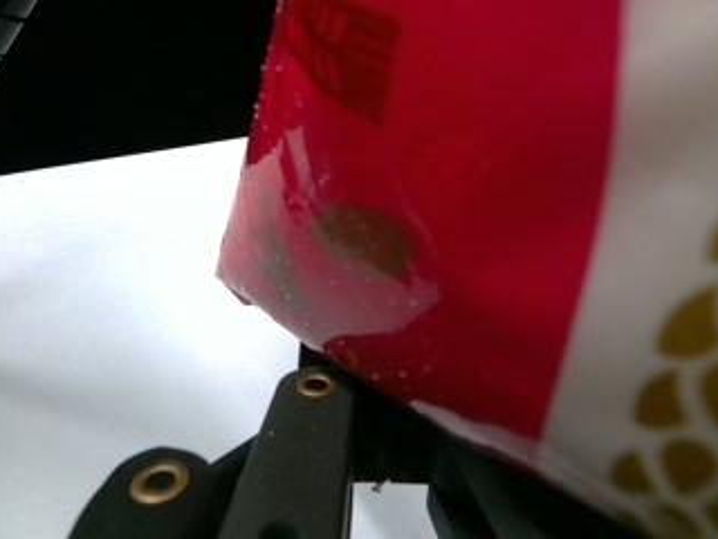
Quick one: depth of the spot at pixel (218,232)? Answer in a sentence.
From where the picture was taken, the spot at pixel (218,232) is about 0.304 metres away.
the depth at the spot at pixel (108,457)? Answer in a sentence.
The range from the camera to the spot at pixel (108,457) is 0.172 metres.
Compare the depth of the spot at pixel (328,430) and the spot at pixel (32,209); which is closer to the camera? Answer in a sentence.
In the comparison between the spot at pixel (328,430) and the spot at pixel (32,209), the closer to the camera is the spot at pixel (328,430).
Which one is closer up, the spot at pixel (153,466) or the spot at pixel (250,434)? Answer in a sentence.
Comparing the spot at pixel (153,466) with the spot at pixel (250,434), the nearer to the camera is the spot at pixel (153,466).
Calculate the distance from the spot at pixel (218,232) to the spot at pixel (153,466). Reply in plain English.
Straight-line distance, the spot at pixel (218,232) to the spot at pixel (153,466): 0.258 metres.
